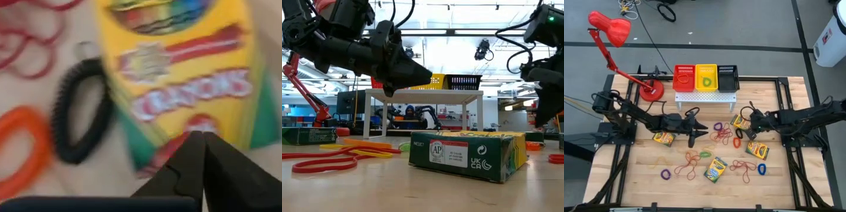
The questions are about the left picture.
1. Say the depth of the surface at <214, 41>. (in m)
0.12 m
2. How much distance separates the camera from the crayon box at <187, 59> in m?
0.12 m
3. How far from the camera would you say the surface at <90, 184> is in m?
0.16 m
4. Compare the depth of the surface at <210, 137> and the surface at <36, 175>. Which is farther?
the surface at <36, 175>
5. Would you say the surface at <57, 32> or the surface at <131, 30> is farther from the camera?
the surface at <57, 32>
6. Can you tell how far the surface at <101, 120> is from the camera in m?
0.16 m
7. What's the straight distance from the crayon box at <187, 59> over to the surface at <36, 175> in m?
0.11 m
